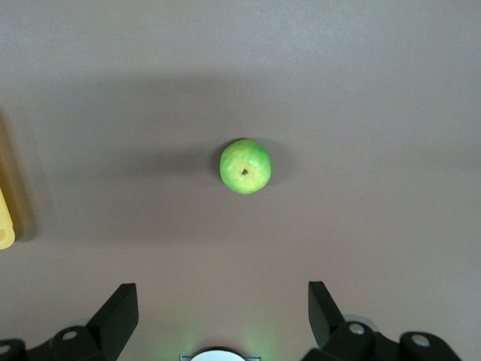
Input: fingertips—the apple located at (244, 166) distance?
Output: 25.7 centimeters
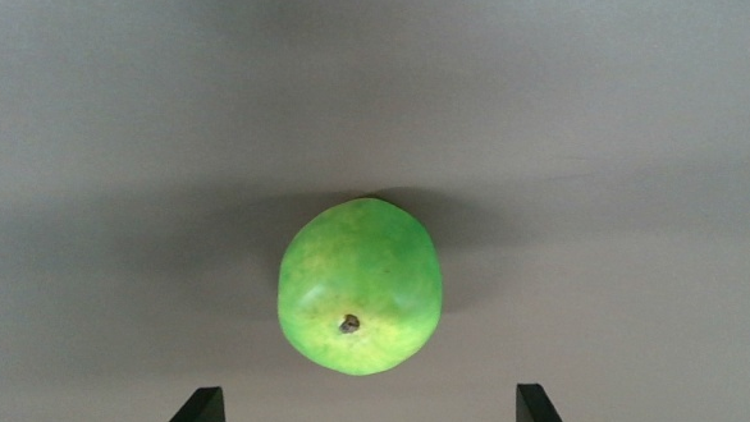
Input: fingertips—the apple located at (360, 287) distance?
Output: 5.4 centimeters
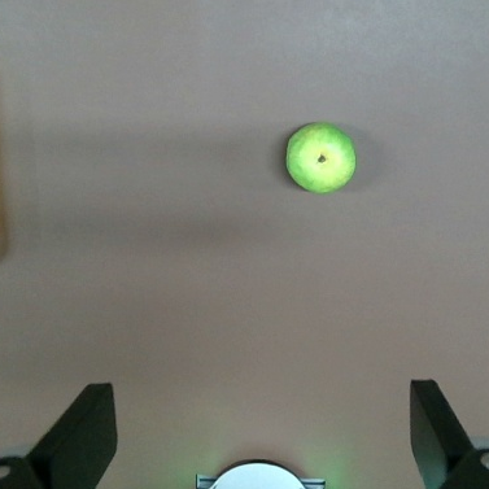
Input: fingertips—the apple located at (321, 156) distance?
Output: 38.8 centimeters
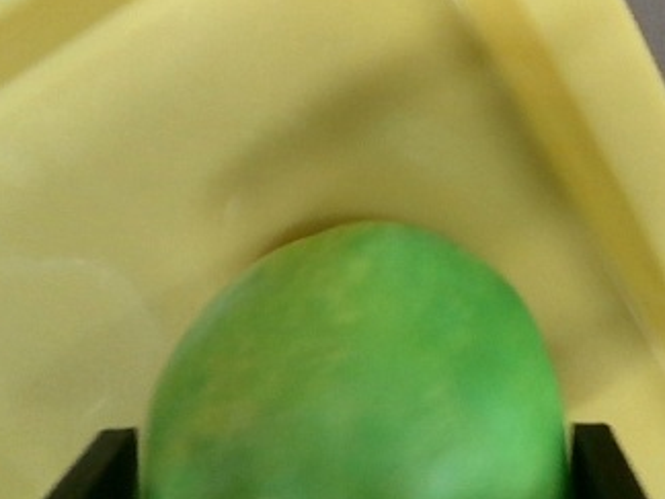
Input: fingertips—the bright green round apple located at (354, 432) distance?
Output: 4.7 centimeters
